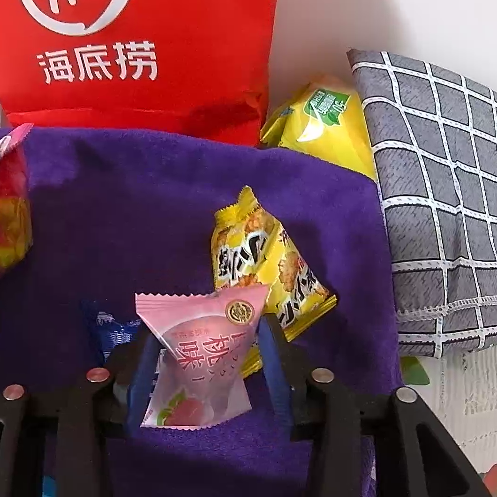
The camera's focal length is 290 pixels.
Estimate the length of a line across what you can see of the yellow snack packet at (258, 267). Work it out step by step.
True size ≈ 7.9 cm
Edge pixels: (214, 217), (308, 325)
Size in pixels = √((308 − 214)² + (325 − 217)²) = 143 px
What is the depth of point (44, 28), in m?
0.12
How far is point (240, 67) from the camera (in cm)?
14.1
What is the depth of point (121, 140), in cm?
19.0
